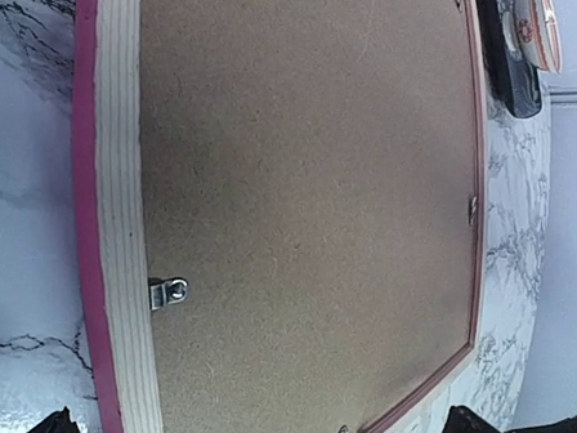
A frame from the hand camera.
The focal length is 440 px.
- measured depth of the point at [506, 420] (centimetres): 63.8
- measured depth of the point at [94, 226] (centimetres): 11.3
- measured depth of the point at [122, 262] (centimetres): 11.5
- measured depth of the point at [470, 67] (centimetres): 33.6
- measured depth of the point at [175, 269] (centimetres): 13.8
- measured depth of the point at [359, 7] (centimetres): 20.8
